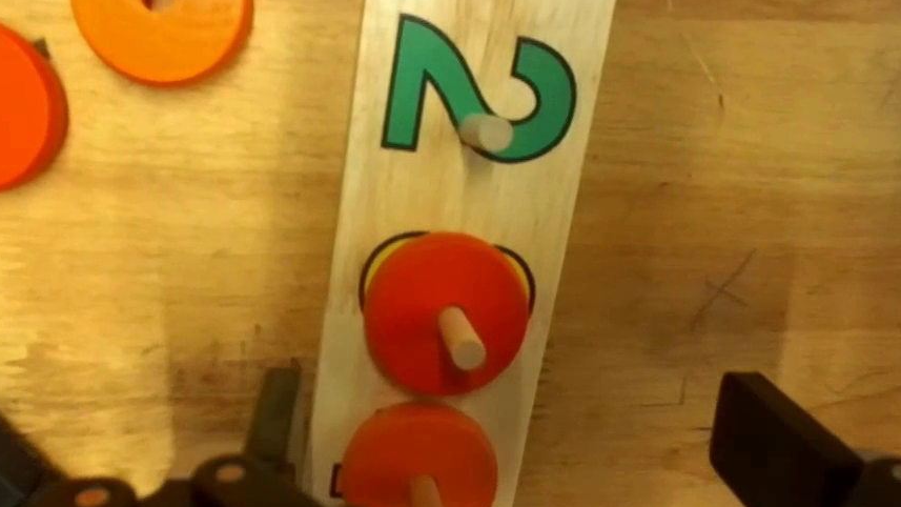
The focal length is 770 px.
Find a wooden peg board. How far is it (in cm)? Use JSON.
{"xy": [483, 11], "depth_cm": 16.2}
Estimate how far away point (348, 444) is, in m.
0.18
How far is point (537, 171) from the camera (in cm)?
17.3
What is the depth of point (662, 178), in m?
0.19
